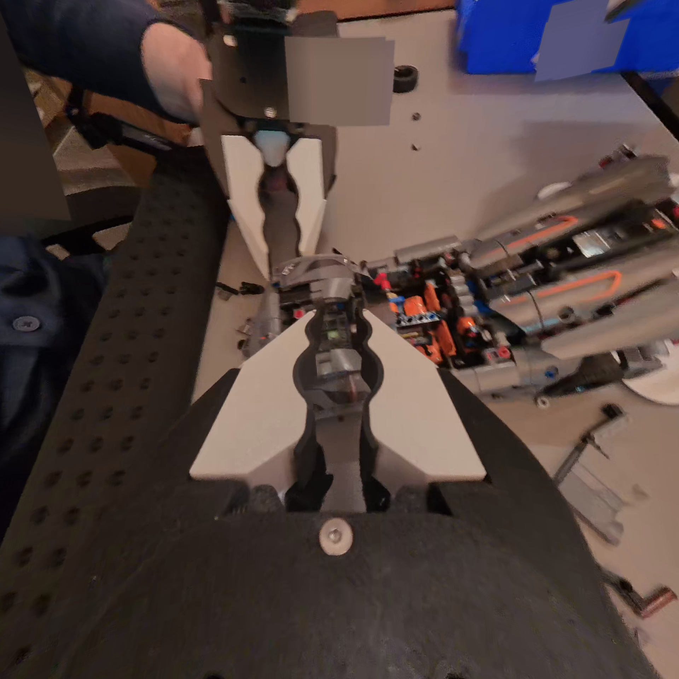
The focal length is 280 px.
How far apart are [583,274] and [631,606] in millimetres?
187

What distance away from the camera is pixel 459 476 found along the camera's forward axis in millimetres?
63

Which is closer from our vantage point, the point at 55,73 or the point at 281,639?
the point at 281,639

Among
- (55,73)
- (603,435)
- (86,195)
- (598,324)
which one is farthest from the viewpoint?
(86,195)

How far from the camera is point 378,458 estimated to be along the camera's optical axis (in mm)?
71

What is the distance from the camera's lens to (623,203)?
16.1 cm

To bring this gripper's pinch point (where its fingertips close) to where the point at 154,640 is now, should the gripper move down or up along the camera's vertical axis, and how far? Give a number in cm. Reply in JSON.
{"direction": "down", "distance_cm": 5.6}

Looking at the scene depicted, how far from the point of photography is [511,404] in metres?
0.211

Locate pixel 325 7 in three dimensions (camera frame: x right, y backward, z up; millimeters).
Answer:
(-24, -495, 576)

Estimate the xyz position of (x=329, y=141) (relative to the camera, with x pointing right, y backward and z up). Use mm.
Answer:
(-8, -212, 147)

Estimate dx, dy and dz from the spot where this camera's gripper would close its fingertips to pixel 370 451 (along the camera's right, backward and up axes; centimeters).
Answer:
(0.8, 7.9, -4.4)

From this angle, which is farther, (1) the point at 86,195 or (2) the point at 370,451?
(1) the point at 86,195

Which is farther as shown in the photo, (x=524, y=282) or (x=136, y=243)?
(x=136, y=243)

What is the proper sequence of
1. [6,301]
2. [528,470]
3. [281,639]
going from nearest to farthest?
[281,639] → [528,470] → [6,301]

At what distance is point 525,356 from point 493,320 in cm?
2.8

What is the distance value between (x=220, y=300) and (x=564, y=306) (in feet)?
0.870

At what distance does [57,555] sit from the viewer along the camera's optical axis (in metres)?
0.173

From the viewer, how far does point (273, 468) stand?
66 mm

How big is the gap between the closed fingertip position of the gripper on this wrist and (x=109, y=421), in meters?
0.191

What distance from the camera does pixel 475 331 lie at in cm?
17.9

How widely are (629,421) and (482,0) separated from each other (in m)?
0.478

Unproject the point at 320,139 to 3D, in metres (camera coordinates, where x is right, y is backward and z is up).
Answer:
(-0.014, -0.211, 0.148)

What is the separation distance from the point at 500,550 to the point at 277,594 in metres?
0.037

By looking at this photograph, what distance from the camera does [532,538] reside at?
0.174ft

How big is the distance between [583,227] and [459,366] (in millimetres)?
107

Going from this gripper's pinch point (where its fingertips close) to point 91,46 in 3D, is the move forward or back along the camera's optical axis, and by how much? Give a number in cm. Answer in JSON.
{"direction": "forward", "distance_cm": 10.6}

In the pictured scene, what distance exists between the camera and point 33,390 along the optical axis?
0.828ft
